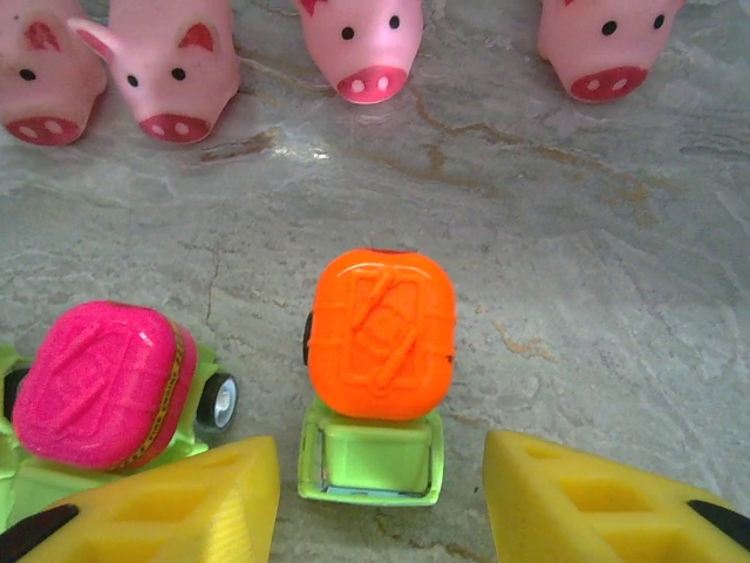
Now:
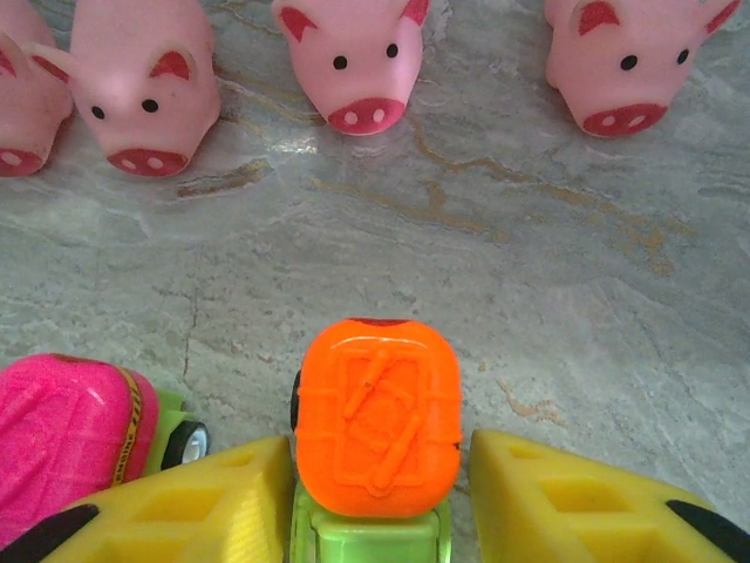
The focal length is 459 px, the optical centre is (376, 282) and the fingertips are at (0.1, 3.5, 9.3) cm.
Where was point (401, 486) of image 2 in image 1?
[399, 388]
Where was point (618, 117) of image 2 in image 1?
[602, 81]
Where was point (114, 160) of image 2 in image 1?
[145, 125]
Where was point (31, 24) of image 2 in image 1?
[73, 4]
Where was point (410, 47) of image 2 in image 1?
[411, 20]
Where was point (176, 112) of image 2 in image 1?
[201, 80]
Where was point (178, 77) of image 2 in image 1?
[204, 49]
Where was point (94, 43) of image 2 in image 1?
[129, 18]
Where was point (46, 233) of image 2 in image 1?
[83, 196]
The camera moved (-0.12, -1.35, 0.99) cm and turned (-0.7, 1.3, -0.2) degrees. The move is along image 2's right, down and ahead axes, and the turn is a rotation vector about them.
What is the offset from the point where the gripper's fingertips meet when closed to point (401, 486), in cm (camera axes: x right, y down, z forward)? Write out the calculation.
Same point in image 1: (399, 388)
Lens distortion: small
Without the rotation = (399, 388) rotated by (0.7, -1.3, 0.2) degrees = (388, 382)
Parallax in y = 382 - 486 = -104 px
Pixels from centre = 382 - 282 = 100 px
Depth = (focal length * move down - pixels from centre * move ahead) / parallax = (459 * (-1.35) - 100 * 0.99) / (-104) = (-619.65 - 99) / (-104) = -718.65 / (-104) = 6.9 cm
Right of the camera = (x - centre x) * depth / focal length = (401 - 376) * 6.9 / 459 = 0.4 cm
Down from the camera = (y - centre y) * depth / focal length = (486 - 282) * 6.9 / 459 = 3.1 cm
From the fingertips = (right, down, depth) - fingertips = (0.4, 3.1, 6.9) - (0.1, 3.5, 9.3) = (0.3, -0.4, -2.4) cm
Between the fingers? maybe
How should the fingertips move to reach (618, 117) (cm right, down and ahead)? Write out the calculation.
Same point in image 1: (602, 81)
Lens distortion: small
Without the rotation = (602, 81) rotated by (0.7, -1.3, 0.2) degrees = (591, 77)
Parallax in y = 77 - 117 = -40 px
Pixels from centre = 77 - 282 = -205 px
Depth = (focal length * move down - pixels from centre * move ahead) / parallax = (459 * (-1.35) - (-205) * 0.99) / (-40) = (-619.65 - (-202.95)) / (-40) = -416.7 / (-40) = 10.4 cm
Right of the camera = (x - centre x) * depth / focal length = (618 - 376) * 10.4 / 459 = 5.5 cm
Down from the camera = (y - centre y) * depth / focal length = (117 - 282) * 10.4 / 459 = -3.7 cm
From the fingertips = (right, down, depth) - fingertips = (5.5, -3.7, 10.4) - (0.1, 3.5, 9.3) = (5.4, -7.2, 1.1) cm
Between the fingers? no
